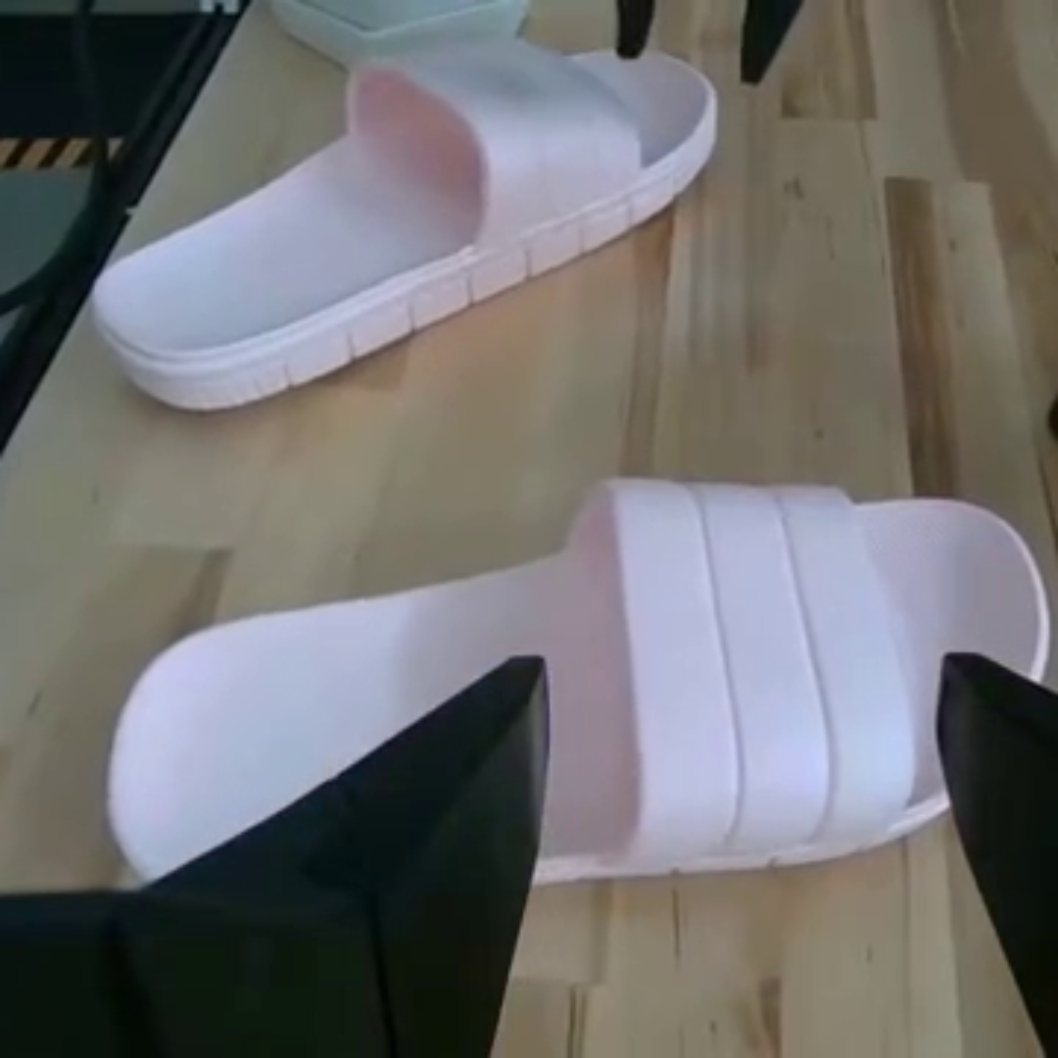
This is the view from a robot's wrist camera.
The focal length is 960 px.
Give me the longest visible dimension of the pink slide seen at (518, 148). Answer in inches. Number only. 10.0
